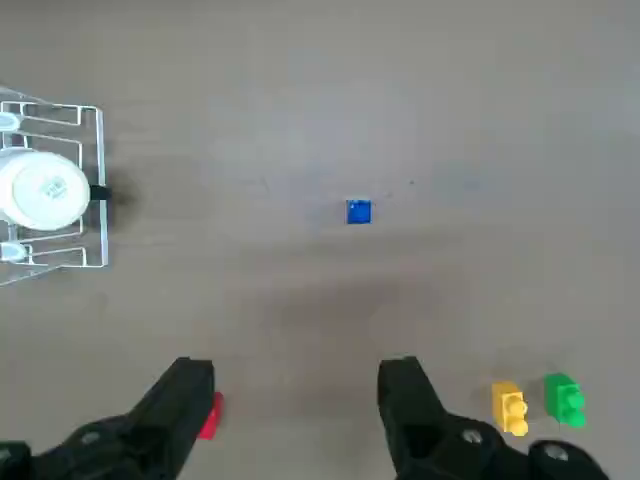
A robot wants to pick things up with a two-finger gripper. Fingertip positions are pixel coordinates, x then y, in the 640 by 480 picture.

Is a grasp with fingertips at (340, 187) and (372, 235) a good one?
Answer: Yes

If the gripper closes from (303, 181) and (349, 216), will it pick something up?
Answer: No

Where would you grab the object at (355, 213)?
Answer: [[339, 210], [374, 210]]

